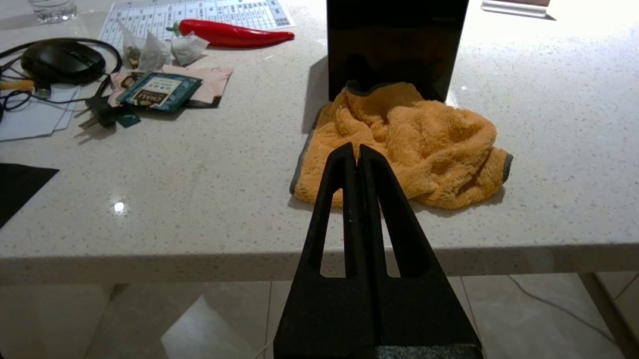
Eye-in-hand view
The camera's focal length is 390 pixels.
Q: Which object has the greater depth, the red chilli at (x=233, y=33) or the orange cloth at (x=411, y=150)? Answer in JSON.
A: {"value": "red chilli"}
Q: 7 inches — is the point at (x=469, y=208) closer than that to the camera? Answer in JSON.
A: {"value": false}
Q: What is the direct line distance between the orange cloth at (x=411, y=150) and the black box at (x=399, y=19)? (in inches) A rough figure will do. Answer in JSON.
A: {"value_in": 5}
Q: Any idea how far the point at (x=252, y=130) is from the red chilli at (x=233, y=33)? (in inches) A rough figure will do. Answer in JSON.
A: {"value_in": 8}
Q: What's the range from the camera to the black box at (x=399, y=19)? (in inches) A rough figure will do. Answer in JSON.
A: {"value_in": 15}
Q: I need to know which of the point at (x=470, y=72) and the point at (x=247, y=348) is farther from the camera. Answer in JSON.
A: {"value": "point at (x=247, y=348)"}
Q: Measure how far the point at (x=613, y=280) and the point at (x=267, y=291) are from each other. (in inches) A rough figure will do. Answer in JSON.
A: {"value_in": 40}
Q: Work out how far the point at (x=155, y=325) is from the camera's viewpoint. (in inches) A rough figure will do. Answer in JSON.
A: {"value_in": 46}
